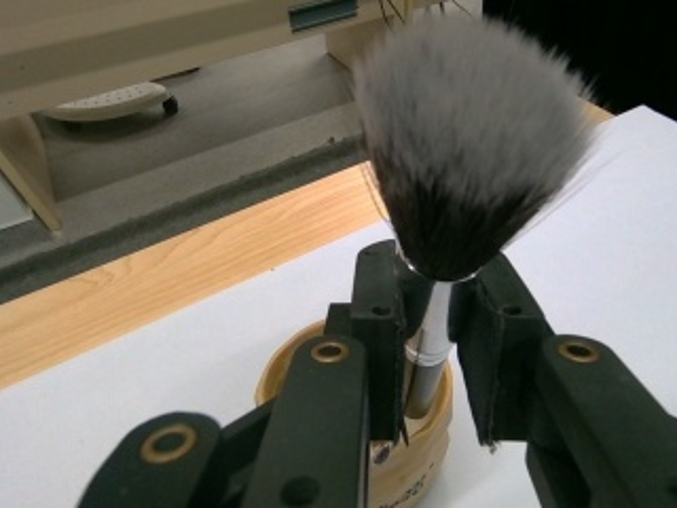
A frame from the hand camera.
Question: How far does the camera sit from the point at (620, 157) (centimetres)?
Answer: 37.8 centimetres.

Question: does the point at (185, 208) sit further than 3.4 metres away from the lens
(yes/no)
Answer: No.

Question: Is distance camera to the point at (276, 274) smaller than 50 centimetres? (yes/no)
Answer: Yes.

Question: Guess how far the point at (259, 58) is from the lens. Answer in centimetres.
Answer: 204.8 centimetres.

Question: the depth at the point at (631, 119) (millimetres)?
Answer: 416 millimetres.

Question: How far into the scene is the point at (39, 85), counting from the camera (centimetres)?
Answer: 114.6 centimetres.

